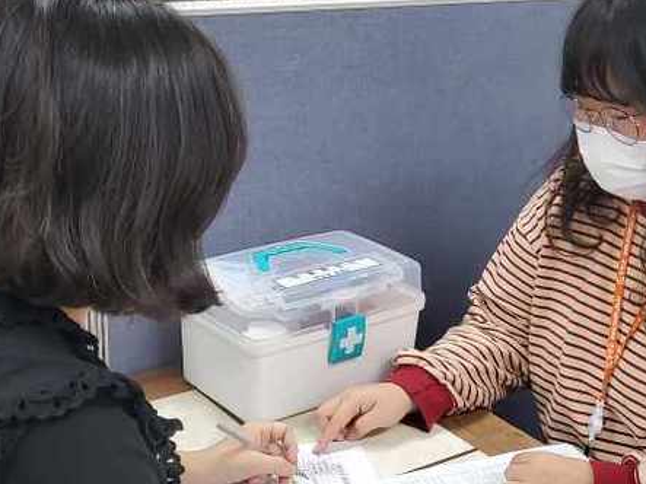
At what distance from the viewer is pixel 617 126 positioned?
1143 mm

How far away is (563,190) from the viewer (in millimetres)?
1334

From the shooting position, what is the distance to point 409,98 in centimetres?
160

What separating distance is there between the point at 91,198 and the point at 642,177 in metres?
0.65

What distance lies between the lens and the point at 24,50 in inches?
29.1

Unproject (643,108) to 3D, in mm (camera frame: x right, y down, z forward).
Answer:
(328, -136, 1102)

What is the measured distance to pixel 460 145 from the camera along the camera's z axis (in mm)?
1699

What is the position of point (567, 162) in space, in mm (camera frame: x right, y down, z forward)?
(304, -98, 1329)

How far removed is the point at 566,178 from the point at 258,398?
0.47 metres

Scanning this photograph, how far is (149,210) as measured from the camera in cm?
76

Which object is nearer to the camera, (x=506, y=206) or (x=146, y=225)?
(x=146, y=225)

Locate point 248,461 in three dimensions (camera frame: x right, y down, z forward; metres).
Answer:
(-0.08, 0.23, 1.10)

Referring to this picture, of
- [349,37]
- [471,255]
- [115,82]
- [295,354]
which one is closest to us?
[115,82]

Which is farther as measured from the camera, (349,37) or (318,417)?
(349,37)

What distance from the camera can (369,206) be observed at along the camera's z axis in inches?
63.3

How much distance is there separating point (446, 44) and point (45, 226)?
1001 millimetres

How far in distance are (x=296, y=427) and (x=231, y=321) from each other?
150 mm

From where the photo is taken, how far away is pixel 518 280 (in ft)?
4.59

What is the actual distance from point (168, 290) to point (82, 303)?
67 millimetres

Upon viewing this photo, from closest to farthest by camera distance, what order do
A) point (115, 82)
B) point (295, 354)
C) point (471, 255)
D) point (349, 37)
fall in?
point (115, 82) → point (295, 354) → point (349, 37) → point (471, 255)

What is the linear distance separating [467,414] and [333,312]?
214 mm

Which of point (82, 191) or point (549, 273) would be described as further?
point (549, 273)

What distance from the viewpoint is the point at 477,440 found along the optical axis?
4.16ft
